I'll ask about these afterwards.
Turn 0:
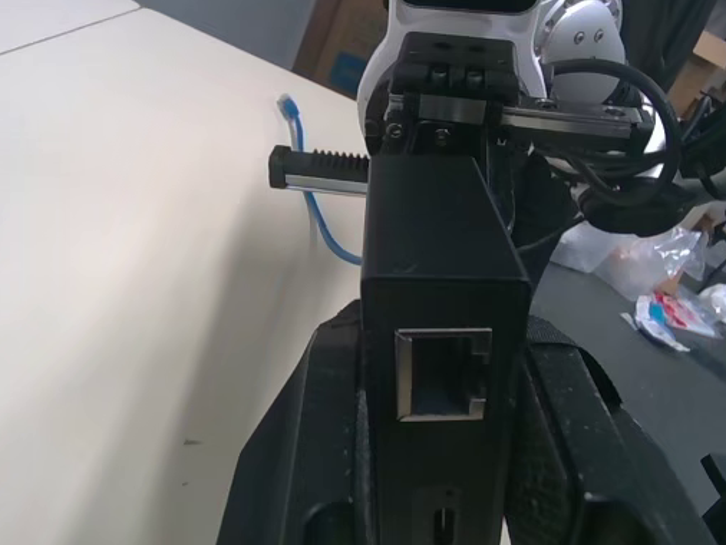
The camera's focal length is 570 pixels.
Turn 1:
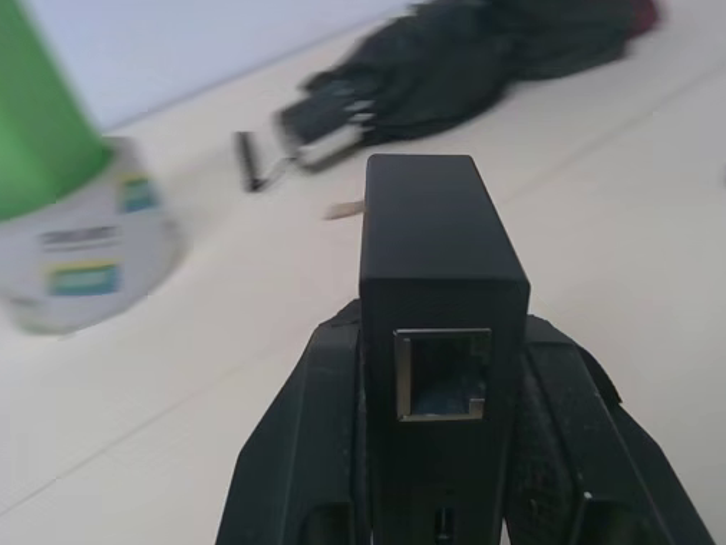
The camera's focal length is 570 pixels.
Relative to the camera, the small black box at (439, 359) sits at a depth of 6.8 centimeters.
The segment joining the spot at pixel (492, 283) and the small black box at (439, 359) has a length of 1.1 centimeters.
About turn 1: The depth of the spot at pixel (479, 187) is 9.0 centimeters.
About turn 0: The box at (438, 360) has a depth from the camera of 7.2 centimeters.
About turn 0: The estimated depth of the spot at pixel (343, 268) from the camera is 33.8 centimeters.
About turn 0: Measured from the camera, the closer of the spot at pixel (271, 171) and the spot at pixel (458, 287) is the spot at pixel (458, 287).
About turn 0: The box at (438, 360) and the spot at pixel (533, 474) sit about 1.8 centimeters from each other.
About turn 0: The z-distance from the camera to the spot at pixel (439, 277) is 6.9 centimeters.
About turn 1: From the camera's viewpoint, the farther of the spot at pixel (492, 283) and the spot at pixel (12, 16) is the spot at pixel (12, 16).
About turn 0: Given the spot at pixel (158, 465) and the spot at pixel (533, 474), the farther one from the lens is the spot at pixel (158, 465).
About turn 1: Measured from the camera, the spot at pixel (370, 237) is 7.6 centimeters away.
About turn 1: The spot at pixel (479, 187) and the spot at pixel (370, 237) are 2.4 centimeters apart.
